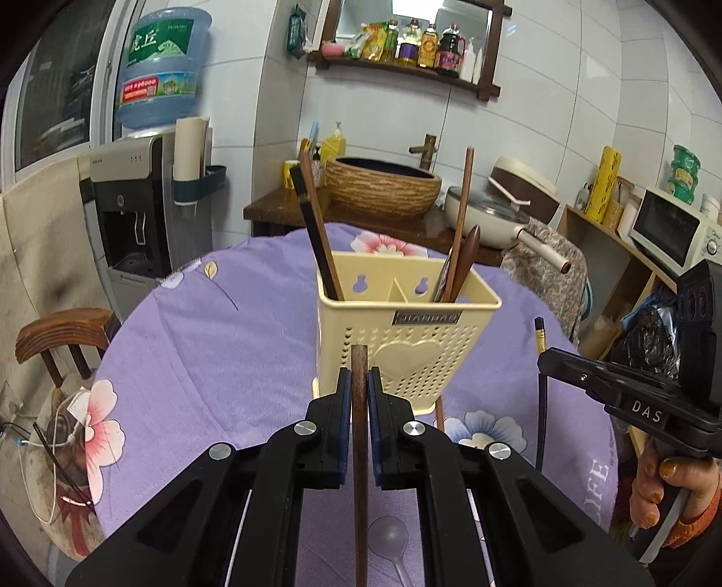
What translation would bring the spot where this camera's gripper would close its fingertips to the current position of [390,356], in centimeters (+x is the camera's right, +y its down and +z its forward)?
(2.3, 0.6, 7.9)

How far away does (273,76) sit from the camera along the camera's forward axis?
0.627m

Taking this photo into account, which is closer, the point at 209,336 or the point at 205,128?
the point at 209,336

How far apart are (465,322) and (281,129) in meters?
0.986

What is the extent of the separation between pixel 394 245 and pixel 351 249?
9.3cm

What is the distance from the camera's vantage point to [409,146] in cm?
100.0

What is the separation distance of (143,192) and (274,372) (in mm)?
624

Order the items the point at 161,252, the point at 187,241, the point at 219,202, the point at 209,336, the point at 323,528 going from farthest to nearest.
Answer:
1. the point at 219,202
2. the point at 187,241
3. the point at 161,252
4. the point at 209,336
5. the point at 323,528

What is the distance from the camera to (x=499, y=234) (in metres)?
0.705

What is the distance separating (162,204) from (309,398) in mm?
658

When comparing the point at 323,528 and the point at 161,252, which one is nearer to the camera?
the point at 323,528

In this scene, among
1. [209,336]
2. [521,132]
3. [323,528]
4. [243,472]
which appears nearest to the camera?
[243,472]

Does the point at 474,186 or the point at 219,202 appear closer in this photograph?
the point at 219,202

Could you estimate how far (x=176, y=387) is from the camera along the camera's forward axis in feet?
0.819

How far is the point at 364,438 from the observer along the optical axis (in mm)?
133

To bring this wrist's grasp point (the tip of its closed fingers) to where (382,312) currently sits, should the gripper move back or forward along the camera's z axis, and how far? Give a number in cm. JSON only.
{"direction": "forward", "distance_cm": 4.9}

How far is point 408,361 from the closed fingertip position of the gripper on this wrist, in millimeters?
95

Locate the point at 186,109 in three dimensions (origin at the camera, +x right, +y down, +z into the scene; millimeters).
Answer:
(-509, -568, 536)

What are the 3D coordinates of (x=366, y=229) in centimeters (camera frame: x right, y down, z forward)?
(1.6, -20.4, 74.8)

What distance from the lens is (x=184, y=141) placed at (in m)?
0.488

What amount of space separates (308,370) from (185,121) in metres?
0.645

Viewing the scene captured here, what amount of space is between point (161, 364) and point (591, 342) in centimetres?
139.6

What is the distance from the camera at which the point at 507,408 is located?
0.972 feet

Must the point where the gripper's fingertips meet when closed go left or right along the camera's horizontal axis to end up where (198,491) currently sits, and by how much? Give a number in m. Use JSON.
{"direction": "left", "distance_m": 0.042}

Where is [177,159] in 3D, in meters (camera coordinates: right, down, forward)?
(-0.463, -0.364, 0.514)

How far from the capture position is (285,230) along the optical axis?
80.0 cm

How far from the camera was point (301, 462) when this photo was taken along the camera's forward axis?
0.067 meters
